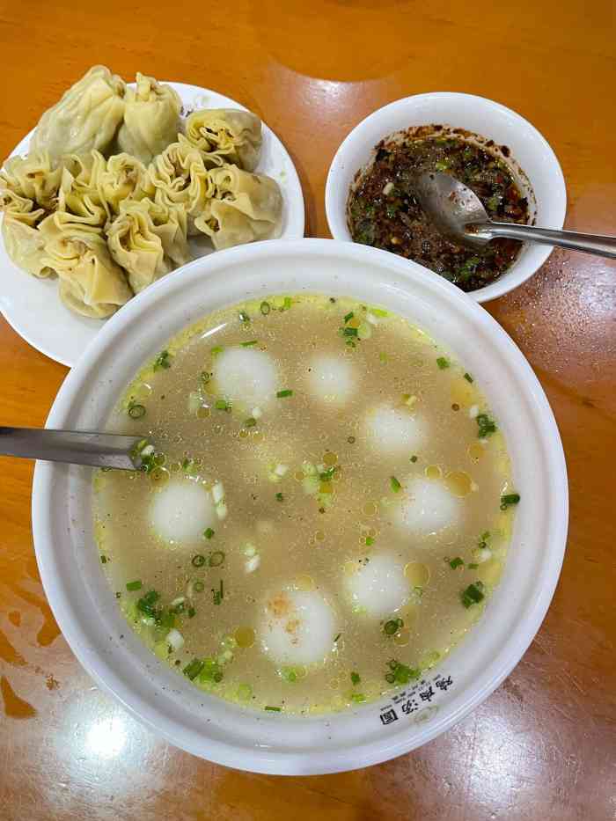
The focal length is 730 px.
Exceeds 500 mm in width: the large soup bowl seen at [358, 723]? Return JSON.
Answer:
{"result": false}
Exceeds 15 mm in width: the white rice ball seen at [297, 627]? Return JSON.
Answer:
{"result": true}
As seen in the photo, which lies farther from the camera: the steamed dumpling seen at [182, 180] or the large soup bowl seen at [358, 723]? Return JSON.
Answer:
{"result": "steamed dumpling"}
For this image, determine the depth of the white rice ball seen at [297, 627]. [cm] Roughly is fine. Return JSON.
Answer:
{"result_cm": 27}
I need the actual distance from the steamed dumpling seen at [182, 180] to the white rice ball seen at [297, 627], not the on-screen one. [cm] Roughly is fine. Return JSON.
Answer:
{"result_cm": 21}
